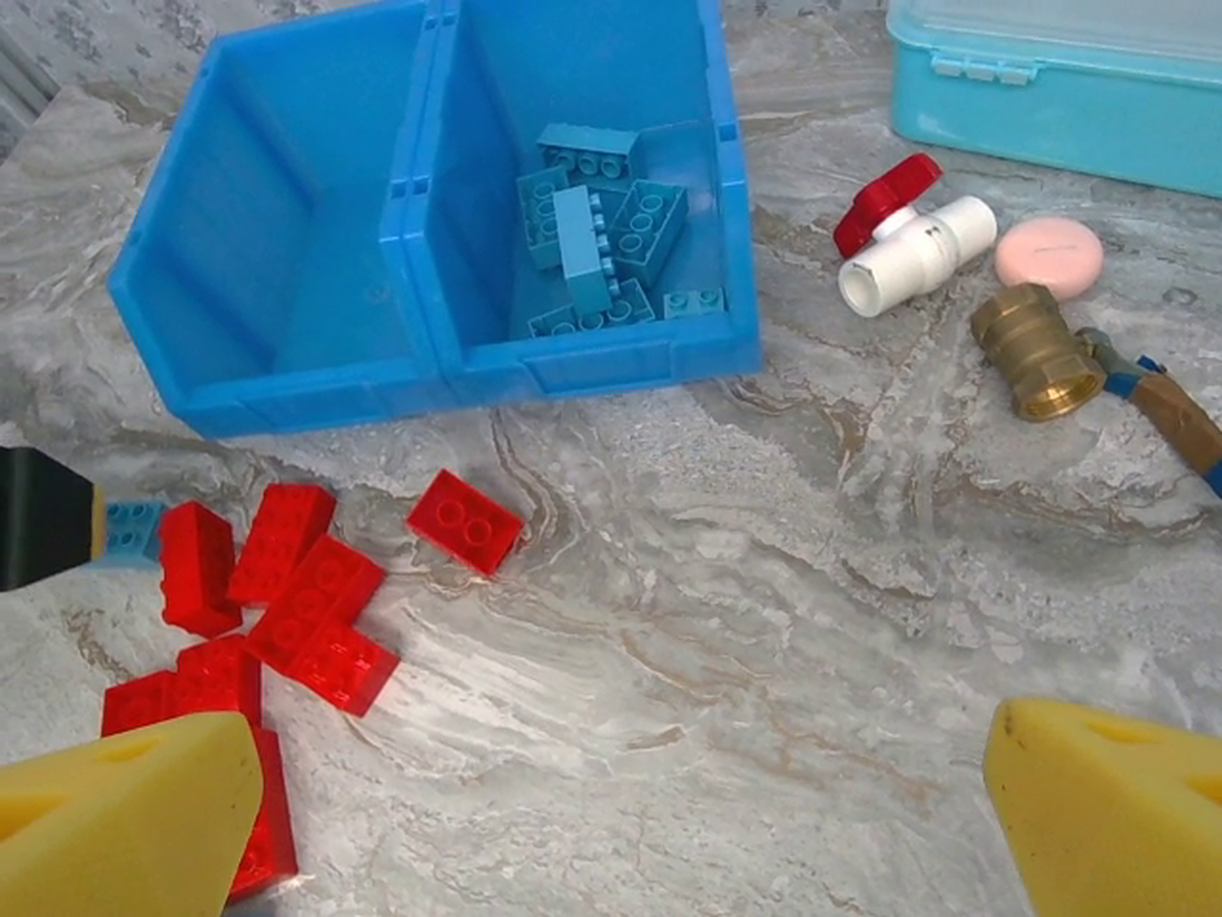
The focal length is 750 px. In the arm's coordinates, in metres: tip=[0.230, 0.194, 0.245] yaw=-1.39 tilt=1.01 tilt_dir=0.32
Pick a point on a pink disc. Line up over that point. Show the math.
Pink disc: pixel (1054, 253)
Spot straight below the gripper: (752, 857)
Gap right in the picture ≈ 0.181 m
Gap up in the picture ≈ 0.260 m
Picture right, in the arm's axes = (cos(yaw), sin(yaw)) = (cos(-1.39), sin(-1.39)) = (0.180, -0.984)
Picture up, in the arm's axes = (-sin(yaw), cos(yaw)) = (0.984, 0.180)
Move = gap right × picture right + gap up × picture up = 0.181 × (0.180, -0.984) + 0.260 × (0.984, 0.180) = (0.288, -0.131) m
Target = tip + move = (0.230, 0.194) + (0.288, -0.131) = (0.518, 0.063) m
Distance to move = √(0.288² + (-0.131)²) = 0.316 m
Already lined up (within 0.02 m)? 0.316 ≥ 0.02, so no
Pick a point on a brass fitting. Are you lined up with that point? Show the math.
Brass fitting: pixel (1020, 329)
Spot straight below the gripper: (752, 857)
Gap right in the picture ≈ 0.147 m
Gap up in the picture ≈ 0.207 m
Picture right, in the arm's axes = (cos(yaw), sin(yaw)) = (cos(-1.39), sin(-1.39)) = (0.180, -0.984)
Picture up, in the arm's axes = (-sin(yaw), cos(yaw)) = (0.984, 0.180)
Move = gap right × picture right + gap up × picture up = 0.147 × (0.180, -0.984) + 0.207 × (0.984, 0.180) = (0.230, -0.107) m
Target = tip + move = (0.230, 0.194) + (0.230, -0.107) = (0.460, 0.087) m
Distance to move = √(0.230² + (-0.107)²) = 0.254 m
Lined up (within 0.02 m)? 0.254 ≥ 0.02, so no
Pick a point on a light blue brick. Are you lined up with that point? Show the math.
Light blue brick: pixel (652, 220)
Spot straight below the gripper: (752, 857)
Gap right in the picture ≈ -0.019 m
Gap up in the picture ≈ 0.320 m
Picture right, in the arm's axes = (cos(yaw), sin(yaw)) = (cos(-1.39), sin(-1.39)) = (0.180, -0.984)
Picture up, in the arm's axes = (-sin(yaw), cos(yaw)) = (0.984, 0.180)
Move = gap right × picture right + gap up × picture up = -0.019 × (0.180, -0.984) + 0.320 × (0.984, 0.180) = (0.311, 0.076) m
Target = tip + move = (0.230, 0.194) + (0.311, 0.076) = (0.541, 0.270) m
Distance to move = √(0.311² + 0.076²) = 0.320 m
Lined up (within 0.02 m)? 0.320 ≥ 0.02, so no
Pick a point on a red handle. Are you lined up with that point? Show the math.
Red handle: pixel (913, 176)
Spot straight below the gripper: (752, 857)
Gap right in the picture ≈ 0.116 m
Gap up in the picture ≈ 0.291 m
Picture right, in the arm's axes = (cos(yaw), sin(yaw)) = (cos(-1.39), sin(-1.39)) = (0.180, -0.984)
Picture up, in the arm's axes = (-sin(yaw), cos(yaw)) = (0.984, 0.180)
Move = gap right × picture right + gap up × picture up = 0.116 × (0.180, -0.984) + 0.291 × (0.984, 0.180) = (0.307, -0.062) m
Target = tip + move = (0.230, 0.194) + (0.307, -0.062) = (0.537, 0.132) m
Distance to move = √(0.307² + (-0.062)²) = 0.313 m
Lined up (within 0.02 m)? 0.313 ≥ 0.02, so no
